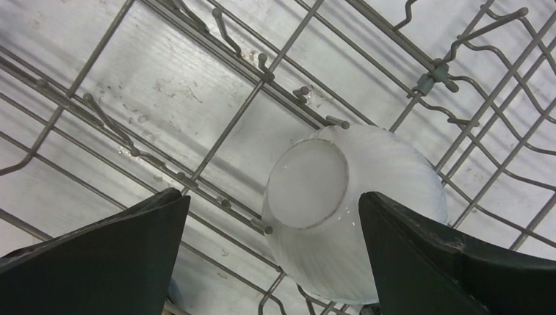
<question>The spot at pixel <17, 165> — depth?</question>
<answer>27.5 cm</answer>
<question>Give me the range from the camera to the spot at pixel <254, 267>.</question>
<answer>31.5 cm</answer>
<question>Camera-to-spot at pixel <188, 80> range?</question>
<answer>27.4 cm</answer>
